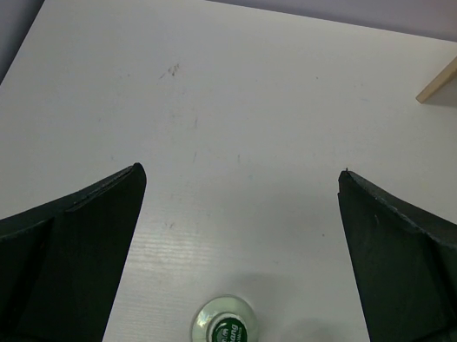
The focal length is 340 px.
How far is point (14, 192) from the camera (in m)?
0.441
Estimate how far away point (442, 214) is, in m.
0.508
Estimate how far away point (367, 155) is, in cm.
53.8
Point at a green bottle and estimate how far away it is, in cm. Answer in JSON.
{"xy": [227, 319], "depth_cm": 26.2}
